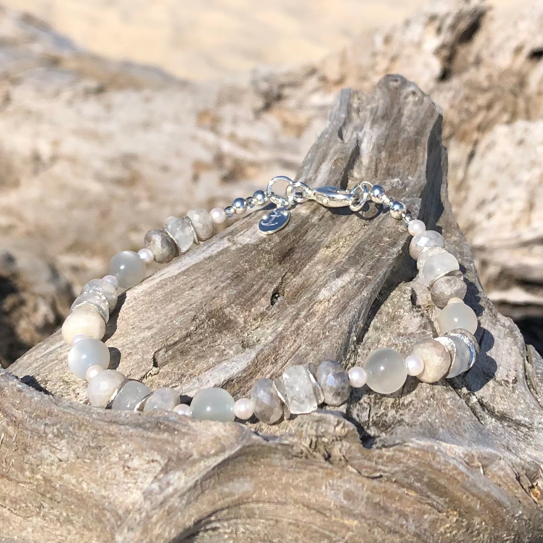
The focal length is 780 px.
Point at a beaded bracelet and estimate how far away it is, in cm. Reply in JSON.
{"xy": [293, 378], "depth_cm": 12.4}
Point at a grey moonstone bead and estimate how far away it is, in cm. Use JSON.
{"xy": [333, 382], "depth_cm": 12.2}
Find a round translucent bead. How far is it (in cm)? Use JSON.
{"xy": [385, 371], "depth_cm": 12.6}
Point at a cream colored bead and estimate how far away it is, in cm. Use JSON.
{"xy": [83, 323], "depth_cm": 13.8}
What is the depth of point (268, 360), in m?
0.131
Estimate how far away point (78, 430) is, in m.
0.115
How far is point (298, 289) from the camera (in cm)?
14.3
